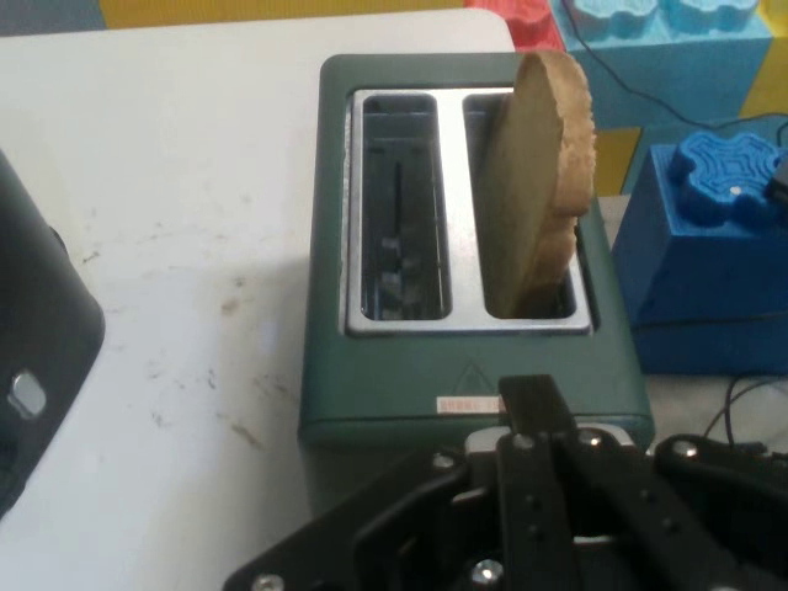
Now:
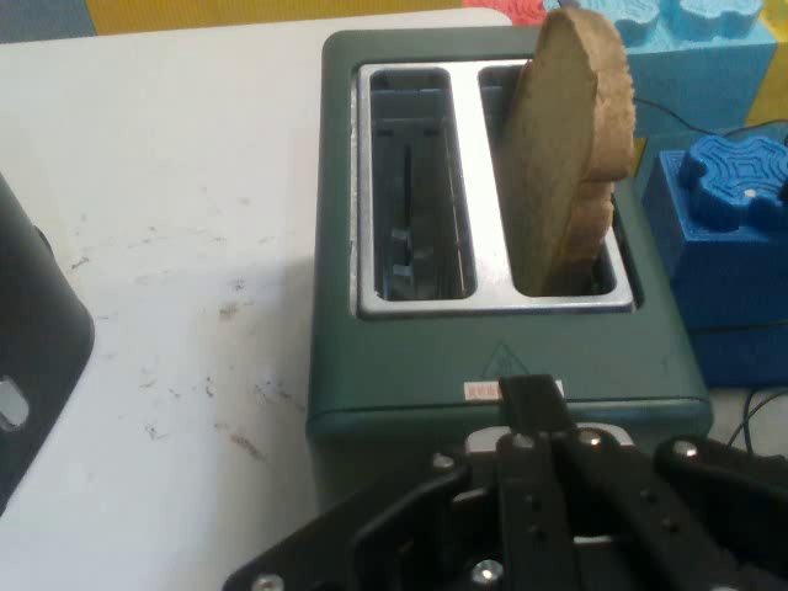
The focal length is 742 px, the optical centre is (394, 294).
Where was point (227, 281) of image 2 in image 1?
[228, 278]
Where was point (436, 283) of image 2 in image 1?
[421, 292]
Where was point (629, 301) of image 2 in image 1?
[587, 324]
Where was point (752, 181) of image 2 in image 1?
[739, 178]
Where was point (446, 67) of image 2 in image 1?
[434, 94]
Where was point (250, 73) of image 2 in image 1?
[253, 72]
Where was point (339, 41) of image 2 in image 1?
[335, 65]
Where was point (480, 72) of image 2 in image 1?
[465, 99]
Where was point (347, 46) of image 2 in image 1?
[343, 70]
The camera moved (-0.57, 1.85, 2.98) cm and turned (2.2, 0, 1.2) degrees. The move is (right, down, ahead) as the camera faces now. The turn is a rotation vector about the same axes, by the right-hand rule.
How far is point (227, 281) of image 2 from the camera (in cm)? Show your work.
Match in image 1: (228, 278)
Lens distortion: small
Corrected for the turn = (228, 278) rotated by (-2.2, 0, -1.2) degrees = (228, 310)
Disparity in y = 310 - 281 = 29 px
Pixels from centre = 310 - 294 = 16 px
Depth = (focal length · move down - pixels from centre · move ahead) / disparity = (742 · 1.85 - 16 · 2.98) / 29 = (1372.7 - 47.68) / 29 = 1325.02 / 29 = 45.7 cm
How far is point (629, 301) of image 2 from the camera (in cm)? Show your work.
Match in image 1: (587, 324)
Lens distortion: small
Corrected for the turn = (587, 324) rotated by (-2.2, 0, -1.2) degrees = (588, 349)
Disparity in y = 349 - 301 = 48 px
Pixels from centre = 349 - 294 = 55 px
Depth = (focal length · move down - pixels from centre · move ahead) / disparity = (742 · 1.85 - 55 · 2.98) / 48 = (1372.7 - 163.9) / 48 = 1208.8 / 48 = 25.2 cm
